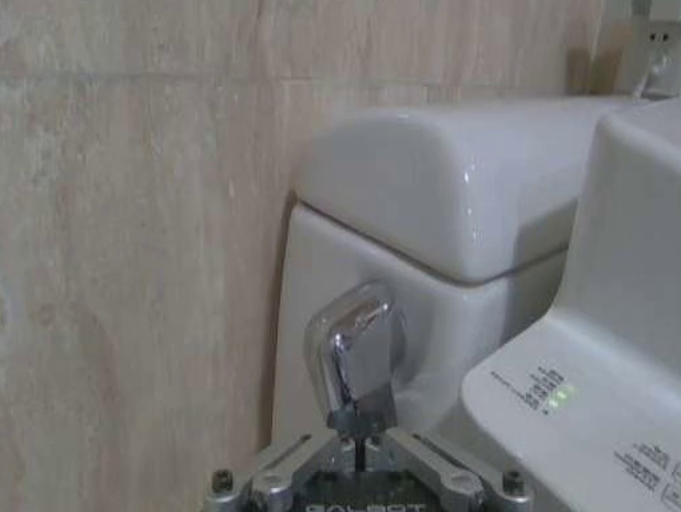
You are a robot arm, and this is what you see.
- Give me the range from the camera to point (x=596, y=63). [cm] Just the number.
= 76.4
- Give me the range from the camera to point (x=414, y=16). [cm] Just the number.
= 43.0
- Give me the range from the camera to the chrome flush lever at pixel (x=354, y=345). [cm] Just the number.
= 23.6
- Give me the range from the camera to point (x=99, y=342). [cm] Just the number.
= 28.5
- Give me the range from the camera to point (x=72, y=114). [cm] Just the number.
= 25.0
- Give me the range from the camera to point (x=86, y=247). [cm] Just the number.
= 26.9
